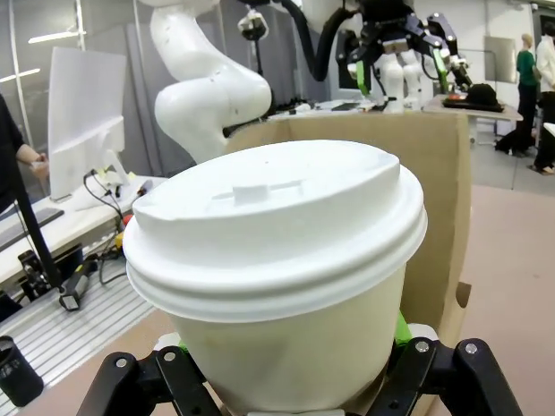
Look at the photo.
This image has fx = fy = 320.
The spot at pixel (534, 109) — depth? Approx. 312.2 cm.
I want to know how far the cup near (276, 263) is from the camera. Approx. 6.4 cm.
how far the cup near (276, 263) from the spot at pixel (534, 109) Approx. 469.6 cm.
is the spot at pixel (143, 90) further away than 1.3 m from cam Yes.
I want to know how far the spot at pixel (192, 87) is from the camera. Approx. 57.8 cm.
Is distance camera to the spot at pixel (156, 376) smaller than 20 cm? Yes.
